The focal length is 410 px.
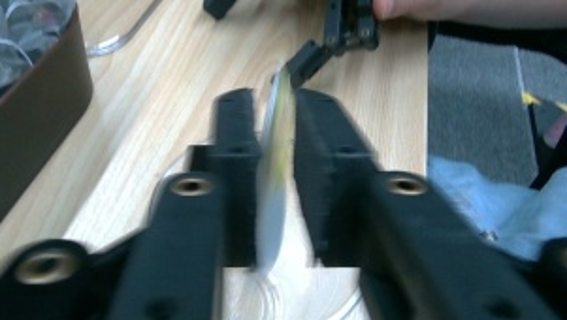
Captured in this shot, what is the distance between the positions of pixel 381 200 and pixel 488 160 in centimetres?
122.8

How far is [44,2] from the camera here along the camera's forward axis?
0.209 meters

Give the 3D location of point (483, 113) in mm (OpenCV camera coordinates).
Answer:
(600, -142, 1288)

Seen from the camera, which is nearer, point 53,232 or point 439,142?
point 53,232

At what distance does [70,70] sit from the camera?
0.695 feet

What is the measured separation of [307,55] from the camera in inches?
10.65

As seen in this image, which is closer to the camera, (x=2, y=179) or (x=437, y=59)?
(x=2, y=179)

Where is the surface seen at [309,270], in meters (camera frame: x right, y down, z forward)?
(0.013, 0.057, 0.218)

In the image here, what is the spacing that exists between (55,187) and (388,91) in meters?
0.240

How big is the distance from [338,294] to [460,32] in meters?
0.329

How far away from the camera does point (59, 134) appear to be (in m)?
0.224

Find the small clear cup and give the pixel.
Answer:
[289, 313]

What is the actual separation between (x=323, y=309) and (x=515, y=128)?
127.4 centimetres

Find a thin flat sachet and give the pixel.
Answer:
[275,157]

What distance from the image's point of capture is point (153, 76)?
0.904 ft

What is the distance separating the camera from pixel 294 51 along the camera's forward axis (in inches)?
12.68

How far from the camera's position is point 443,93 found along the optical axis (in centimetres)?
131.2

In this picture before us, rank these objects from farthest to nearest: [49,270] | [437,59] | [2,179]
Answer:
[437,59], [2,179], [49,270]

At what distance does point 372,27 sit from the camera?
0.267 metres
